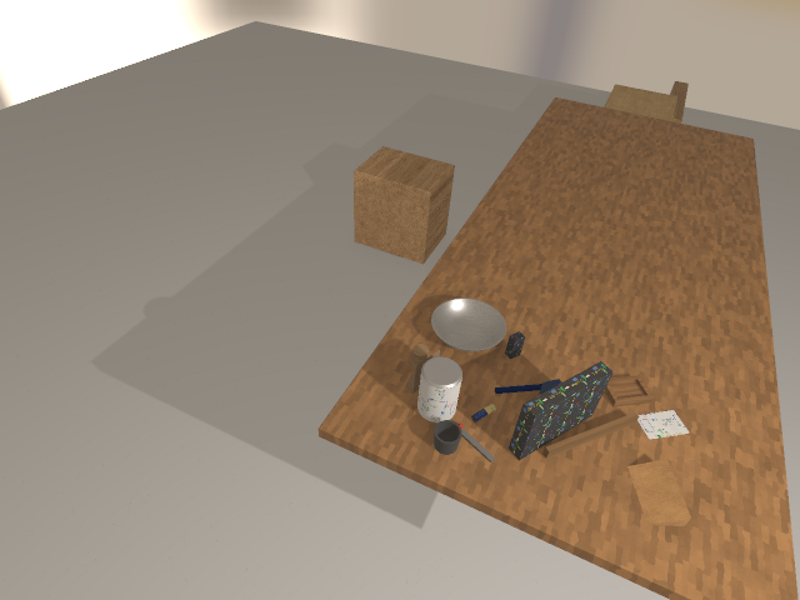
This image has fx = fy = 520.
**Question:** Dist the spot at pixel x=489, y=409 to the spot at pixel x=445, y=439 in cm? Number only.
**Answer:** 10.7

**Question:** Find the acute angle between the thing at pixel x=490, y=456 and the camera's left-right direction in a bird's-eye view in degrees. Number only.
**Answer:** 49

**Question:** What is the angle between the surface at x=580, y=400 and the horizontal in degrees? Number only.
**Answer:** 90

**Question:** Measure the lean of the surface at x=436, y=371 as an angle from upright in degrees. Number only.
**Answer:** 90

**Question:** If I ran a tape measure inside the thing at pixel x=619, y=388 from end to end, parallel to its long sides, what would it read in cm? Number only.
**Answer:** 6.6

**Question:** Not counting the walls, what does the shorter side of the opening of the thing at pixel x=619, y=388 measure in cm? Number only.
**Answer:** 4.3

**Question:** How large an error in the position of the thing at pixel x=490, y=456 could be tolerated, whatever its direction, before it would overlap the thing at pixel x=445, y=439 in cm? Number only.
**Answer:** 1.3

